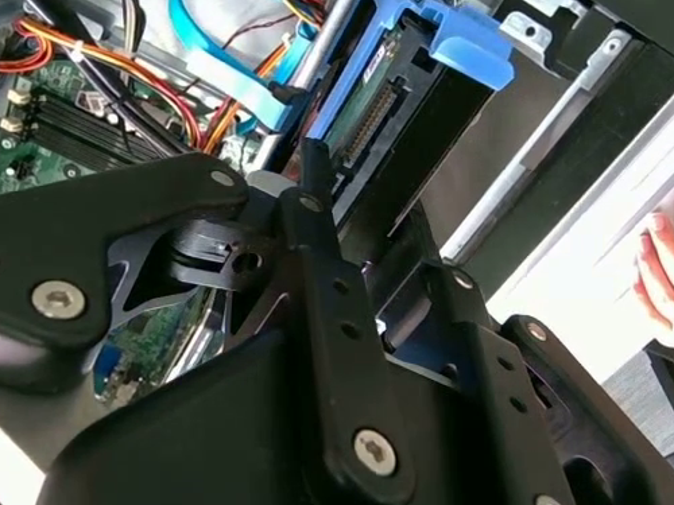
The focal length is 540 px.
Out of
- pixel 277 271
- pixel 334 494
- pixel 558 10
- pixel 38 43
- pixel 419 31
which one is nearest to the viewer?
pixel 334 494

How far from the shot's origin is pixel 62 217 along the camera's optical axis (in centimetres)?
8.0

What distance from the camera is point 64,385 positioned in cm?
6.7

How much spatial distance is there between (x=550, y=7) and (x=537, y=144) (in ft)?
0.146

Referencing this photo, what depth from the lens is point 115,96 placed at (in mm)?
259

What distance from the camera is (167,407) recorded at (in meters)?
0.066

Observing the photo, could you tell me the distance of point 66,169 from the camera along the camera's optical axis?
0.347 metres

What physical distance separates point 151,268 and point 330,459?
0.058m

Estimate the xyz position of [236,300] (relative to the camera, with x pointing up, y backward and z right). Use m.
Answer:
(-0.010, -0.112, -0.021)

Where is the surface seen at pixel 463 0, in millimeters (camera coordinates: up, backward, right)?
(82, -172, 41)

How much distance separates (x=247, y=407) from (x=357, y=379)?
16 millimetres

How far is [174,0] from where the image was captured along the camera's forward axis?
6.21 inches

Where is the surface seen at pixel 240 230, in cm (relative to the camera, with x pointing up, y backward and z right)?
(0.4, -10.6, -1.9)

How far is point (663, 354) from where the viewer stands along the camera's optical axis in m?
0.841

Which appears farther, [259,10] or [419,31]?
[259,10]

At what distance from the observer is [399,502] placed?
63 mm

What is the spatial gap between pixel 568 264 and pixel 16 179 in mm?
406

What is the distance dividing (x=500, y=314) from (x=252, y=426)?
0.400m

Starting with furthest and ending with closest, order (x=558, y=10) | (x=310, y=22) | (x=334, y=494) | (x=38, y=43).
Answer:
1. (x=38, y=43)
2. (x=310, y=22)
3. (x=558, y=10)
4. (x=334, y=494)

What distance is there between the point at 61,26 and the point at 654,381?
189.2 cm

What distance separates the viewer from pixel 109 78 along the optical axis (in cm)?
25.4

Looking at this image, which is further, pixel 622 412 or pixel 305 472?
pixel 622 412

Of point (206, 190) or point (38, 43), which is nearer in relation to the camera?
point (206, 190)
